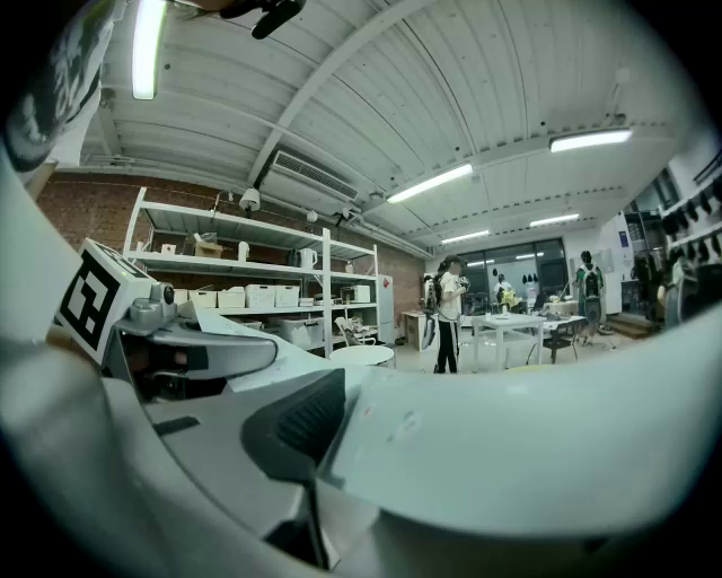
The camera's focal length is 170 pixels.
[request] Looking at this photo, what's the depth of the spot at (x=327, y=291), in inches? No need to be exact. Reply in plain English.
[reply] Looking through the camera, the spot at (x=327, y=291) is about 80 inches away.
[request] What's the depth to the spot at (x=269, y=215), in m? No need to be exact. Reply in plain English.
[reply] Looking through the camera, the spot at (x=269, y=215) is about 2.20 metres away.
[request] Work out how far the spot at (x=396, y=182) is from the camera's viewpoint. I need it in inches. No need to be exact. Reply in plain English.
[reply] The camera sees the spot at (x=396, y=182) at a depth of 96 inches.
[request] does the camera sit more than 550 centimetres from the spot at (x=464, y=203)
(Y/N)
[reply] N.
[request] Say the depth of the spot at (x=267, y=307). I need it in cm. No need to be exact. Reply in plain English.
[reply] The range from the camera to the spot at (x=267, y=307) is 153 centimetres.
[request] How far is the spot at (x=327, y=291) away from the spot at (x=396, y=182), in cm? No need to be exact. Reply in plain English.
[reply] The distance from the spot at (x=327, y=291) to the spot at (x=396, y=182) is 202 centimetres.
